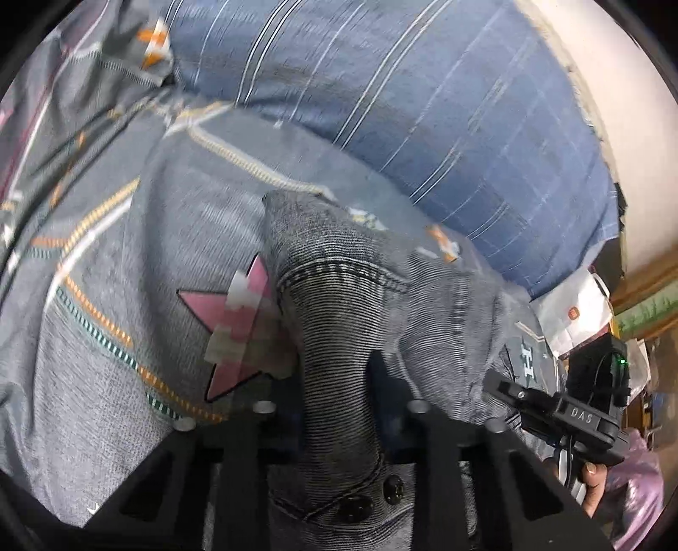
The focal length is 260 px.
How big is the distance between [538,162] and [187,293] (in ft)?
1.76

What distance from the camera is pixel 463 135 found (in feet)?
0.98

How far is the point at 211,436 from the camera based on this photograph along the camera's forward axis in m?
0.06

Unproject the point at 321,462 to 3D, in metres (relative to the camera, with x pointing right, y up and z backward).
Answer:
(-0.006, -0.061, -0.078)

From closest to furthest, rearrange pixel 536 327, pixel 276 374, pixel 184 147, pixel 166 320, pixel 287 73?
pixel 166 320 → pixel 276 374 → pixel 184 147 → pixel 287 73 → pixel 536 327

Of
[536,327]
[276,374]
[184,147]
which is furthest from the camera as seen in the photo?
[536,327]

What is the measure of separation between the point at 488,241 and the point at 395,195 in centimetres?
24.2

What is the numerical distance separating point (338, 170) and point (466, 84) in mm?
236

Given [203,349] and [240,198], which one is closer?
[203,349]

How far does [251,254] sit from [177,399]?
0.329ft

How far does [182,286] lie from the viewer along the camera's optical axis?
0.13 metres

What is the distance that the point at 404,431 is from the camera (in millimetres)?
69

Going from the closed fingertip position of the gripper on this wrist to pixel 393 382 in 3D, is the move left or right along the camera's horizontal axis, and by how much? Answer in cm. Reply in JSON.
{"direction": "right", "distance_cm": 2.0}

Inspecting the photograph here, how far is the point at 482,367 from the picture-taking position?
157 mm

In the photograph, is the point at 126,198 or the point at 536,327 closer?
the point at 126,198

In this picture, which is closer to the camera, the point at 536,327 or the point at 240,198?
the point at 240,198

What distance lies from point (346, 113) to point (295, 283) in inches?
11.06

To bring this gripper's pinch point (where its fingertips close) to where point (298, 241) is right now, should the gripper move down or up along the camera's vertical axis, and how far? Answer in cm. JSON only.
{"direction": "up", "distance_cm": 5.7}

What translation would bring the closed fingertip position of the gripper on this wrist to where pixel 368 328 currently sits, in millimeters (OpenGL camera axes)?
(12, 19, 22)

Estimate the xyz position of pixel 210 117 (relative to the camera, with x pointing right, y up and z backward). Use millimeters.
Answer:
(-141, 189, -211)

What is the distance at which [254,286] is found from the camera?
0.504 feet

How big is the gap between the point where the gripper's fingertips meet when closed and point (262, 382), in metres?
0.04

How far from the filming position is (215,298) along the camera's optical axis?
13.7 cm

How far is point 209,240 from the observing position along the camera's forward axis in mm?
149

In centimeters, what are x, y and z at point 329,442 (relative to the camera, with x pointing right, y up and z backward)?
(-0.4, -5.4, -8.1)

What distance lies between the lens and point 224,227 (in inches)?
6.25

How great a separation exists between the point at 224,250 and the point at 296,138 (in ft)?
0.64
